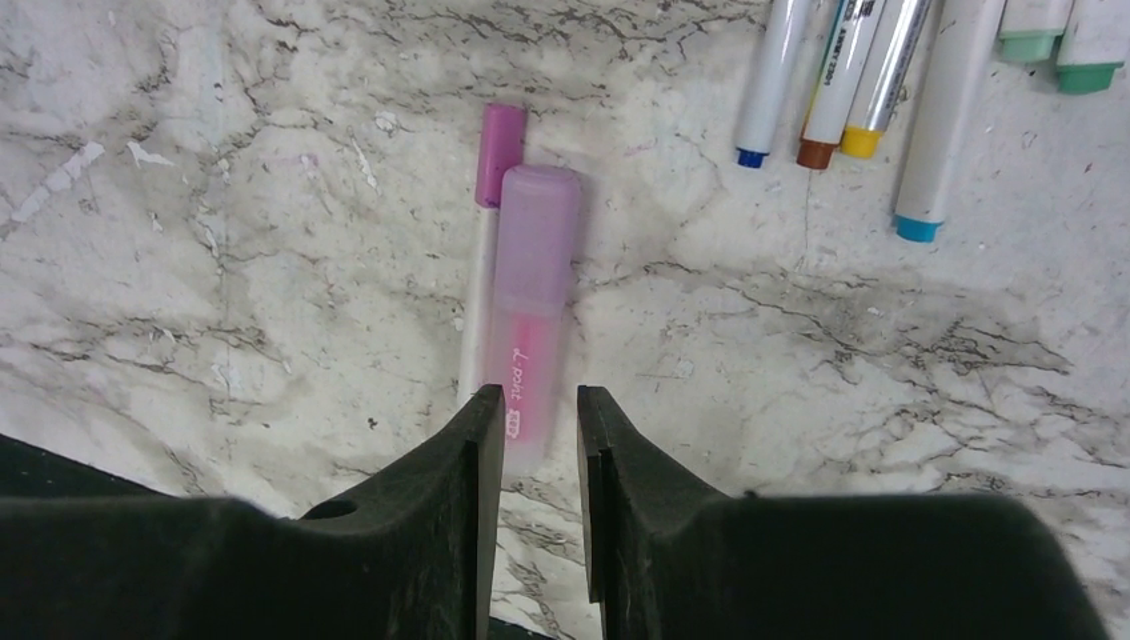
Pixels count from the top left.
Question: Determine the physical width of the lilac pen at (539, 212). (Unit: centimetres) Reply in plain English.
Answer: Best guess: 2.3 cm.

Question: What is the depth value of the pink-barrelled marker at (504, 119), in centimetres? Reply in plain English.
Answer: Depth: 17.2 cm.

Question: So how far away from us is the lilac pen at (539, 212) in this picture, in centimetres? Reply in plain English.
Answer: 17.2 cm.

